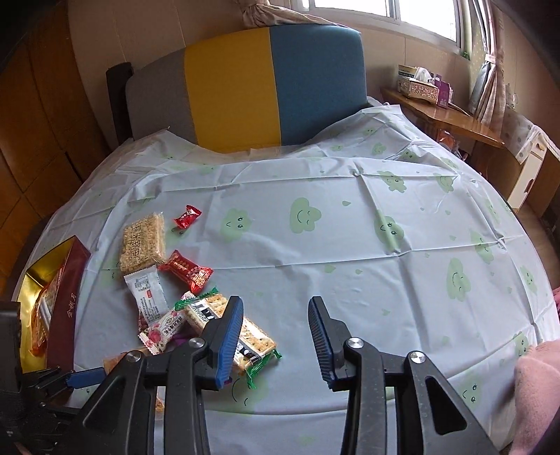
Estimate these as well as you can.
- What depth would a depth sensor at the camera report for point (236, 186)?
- Around 35.8 cm.
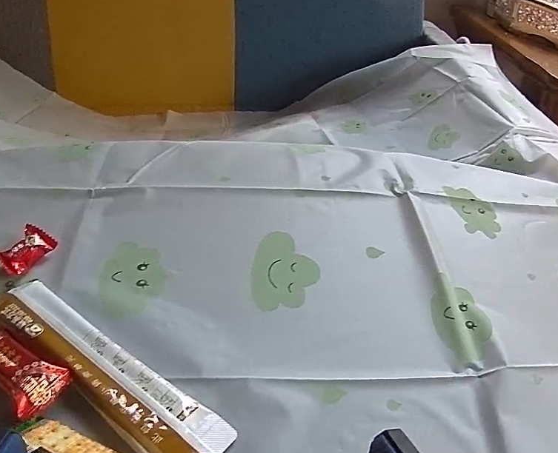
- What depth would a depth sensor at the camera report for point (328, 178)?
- Around 37.8 cm.
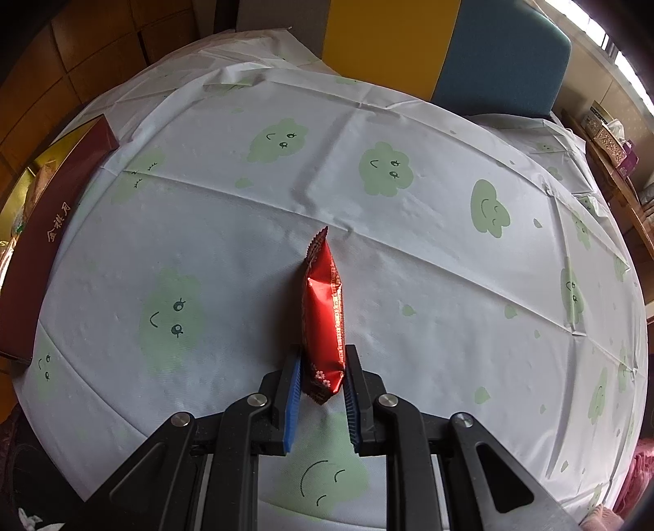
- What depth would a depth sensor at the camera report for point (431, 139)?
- Around 20.0 cm.
